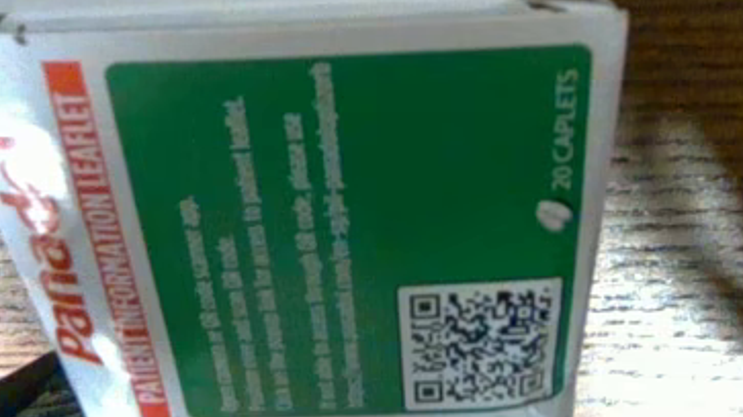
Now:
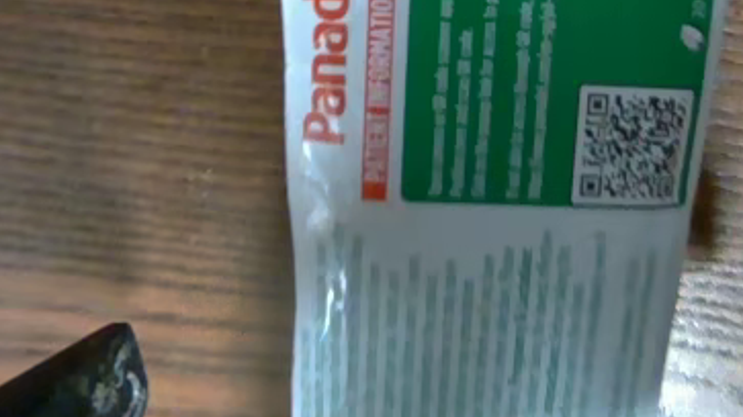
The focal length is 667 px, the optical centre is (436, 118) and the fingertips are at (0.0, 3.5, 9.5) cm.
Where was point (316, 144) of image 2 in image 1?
[77, 360]
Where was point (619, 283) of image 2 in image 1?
out of view
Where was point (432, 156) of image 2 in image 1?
[216, 374]
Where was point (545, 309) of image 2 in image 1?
out of view
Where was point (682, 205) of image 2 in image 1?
[557, 393]
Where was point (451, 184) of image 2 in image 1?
[248, 400]
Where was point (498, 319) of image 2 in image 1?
out of view
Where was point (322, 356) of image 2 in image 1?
out of view
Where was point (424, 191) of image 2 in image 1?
[216, 408]
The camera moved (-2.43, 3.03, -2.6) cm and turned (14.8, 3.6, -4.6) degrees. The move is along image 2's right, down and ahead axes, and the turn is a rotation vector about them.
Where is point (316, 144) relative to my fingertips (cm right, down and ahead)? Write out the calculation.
In image 1: (77, 360)
Lens distortion: small
Without the rotation = (77, 360) rotated by (-14.8, -3.6, 4.6) degrees = (-65, 557)
Disparity in y = 557 - 144 = 413 px
Pixels from centre = 557 - 118 = 439 px
Depth = (focal length * move down - pixels from centre * move ahead) / disparity = (667 * 3.03 - 439 * (-2.6)) / 413 = (2021.01 - (-1141.4)) / 413 = 3162.41 / 413 = 7.7 cm
Right of the camera = (x - centre x) * depth / focal length = (316 - 436) * 7.7 / 667 = -1.4 cm
Down from the camera = (y - centre y) * depth / focal length = (144 - 118) * 7.7 / 667 = 0.3 cm
Offset = (right, down, depth) - fingertips = (-1.4, 0.3, 7.7) - (0.0, 3.5, 9.5) = (-1.4, -3.2, -1.8) cm
If I closed now, would that point be between the fingertips? no
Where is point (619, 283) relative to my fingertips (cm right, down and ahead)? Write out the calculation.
In image 1: out of view, so can't triangulate
Depth ~ 7.9 cm
Right of the camera = (x - centre x) * depth / focal length = (619 - 436) * 7.9 / 667 = 2.2 cm
Down from the camera = (y - centre y) * depth / focal length = (283 - 118) * 7.9 / 667 = 2.0 cm
Offset = (right, down, depth) - fingertips = (2.2, 2.0, 7.9) - (0.0, 3.5, 9.5) = (2.2, -1.5, -1.6) cm
If I closed now, would that point be between the fingertips? no
